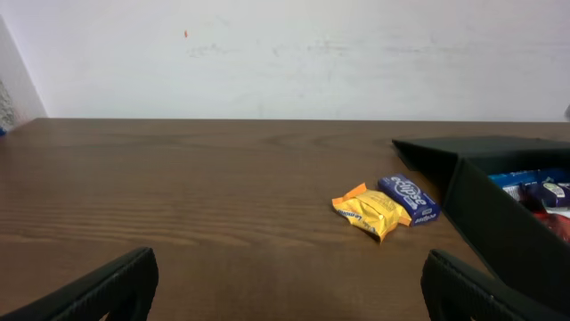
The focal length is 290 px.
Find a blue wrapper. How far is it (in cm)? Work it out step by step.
Location: (398, 187)
Opposite edges: (390, 177), (429, 220)
Apparent size = √((429 - 390)² + (220 - 177)²) = 58 px
Physical size ≈ 7.2 cm
Depth = focal length × physical size / apparent size = 290 × 7.2 / 58 = 36.0 cm
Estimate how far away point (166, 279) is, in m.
0.281
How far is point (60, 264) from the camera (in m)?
0.294
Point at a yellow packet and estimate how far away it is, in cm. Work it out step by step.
Location: (370, 210)
Opposite edges: (360, 227), (384, 194)
Apparent size = √((384 - 360)² + (227 - 194)²) = 41 px
Physical size ≈ 5.0 cm
Depth = focal length × physical size / apparent size = 290 × 5.0 / 41 = 35.4 cm
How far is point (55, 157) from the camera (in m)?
0.479
